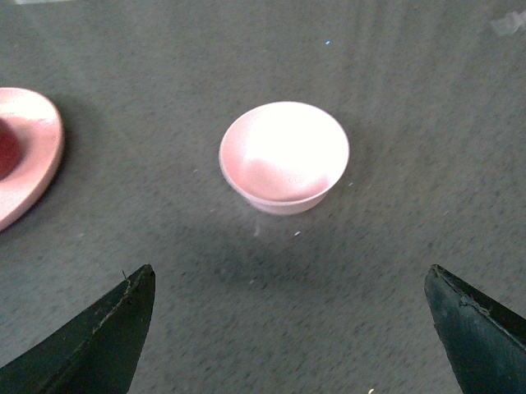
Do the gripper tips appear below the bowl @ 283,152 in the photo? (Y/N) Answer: Y
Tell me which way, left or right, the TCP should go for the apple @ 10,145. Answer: left
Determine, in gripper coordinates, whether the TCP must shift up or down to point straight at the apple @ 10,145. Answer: down
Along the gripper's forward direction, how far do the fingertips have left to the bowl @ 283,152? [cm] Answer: 24.7 cm
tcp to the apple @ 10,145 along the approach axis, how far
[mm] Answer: 259 mm
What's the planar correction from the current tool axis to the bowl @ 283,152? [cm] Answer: 1.3 cm to the right, 5.8 cm down
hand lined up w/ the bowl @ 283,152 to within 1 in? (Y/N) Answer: N
